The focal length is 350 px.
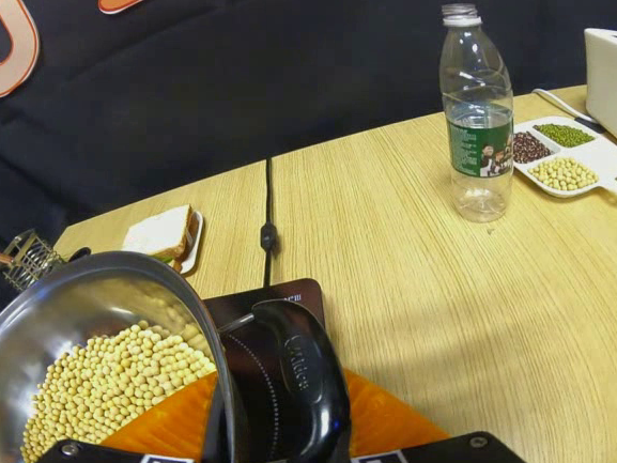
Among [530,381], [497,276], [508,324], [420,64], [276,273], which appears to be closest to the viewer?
[530,381]

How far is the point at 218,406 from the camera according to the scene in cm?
10.4

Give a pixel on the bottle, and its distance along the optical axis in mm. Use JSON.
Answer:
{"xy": [478, 116], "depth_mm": 225}

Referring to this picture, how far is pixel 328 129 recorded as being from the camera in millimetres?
553

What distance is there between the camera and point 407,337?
0.236 metres

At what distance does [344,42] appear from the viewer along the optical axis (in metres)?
0.449

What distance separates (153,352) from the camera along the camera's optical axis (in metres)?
0.198

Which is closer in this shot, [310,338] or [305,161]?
[310,338]

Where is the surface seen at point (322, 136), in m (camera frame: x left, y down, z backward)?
(-0.026, -0.183, -0.561)

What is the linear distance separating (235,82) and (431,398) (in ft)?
1.701

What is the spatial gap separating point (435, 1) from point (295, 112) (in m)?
0.329

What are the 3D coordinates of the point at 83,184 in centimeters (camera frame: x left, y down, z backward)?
(43.1, -10.2, -55.1)

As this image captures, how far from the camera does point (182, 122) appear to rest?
0.509m

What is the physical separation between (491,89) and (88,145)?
604 mm

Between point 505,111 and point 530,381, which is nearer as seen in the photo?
point 530,381

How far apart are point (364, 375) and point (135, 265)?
0.581 feet

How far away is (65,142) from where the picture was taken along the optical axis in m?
0.480

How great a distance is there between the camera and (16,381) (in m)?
0.176
